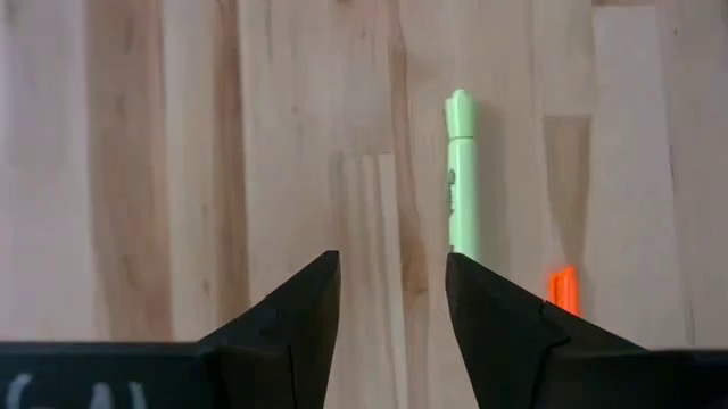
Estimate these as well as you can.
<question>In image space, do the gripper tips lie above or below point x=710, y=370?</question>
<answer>above</answer>
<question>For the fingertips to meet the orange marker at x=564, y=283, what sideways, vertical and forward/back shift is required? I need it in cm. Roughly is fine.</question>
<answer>11 cm right; 6 cm down; 9 cm forward</answer>
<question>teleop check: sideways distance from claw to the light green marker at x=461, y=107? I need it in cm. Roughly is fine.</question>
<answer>4 cm right</answer>
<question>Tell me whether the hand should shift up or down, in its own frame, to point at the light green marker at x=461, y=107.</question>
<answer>up</answer>
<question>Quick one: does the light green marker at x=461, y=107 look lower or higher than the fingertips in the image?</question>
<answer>higher</answer>
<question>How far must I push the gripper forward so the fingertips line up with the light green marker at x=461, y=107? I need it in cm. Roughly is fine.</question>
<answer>12 cm</answer>
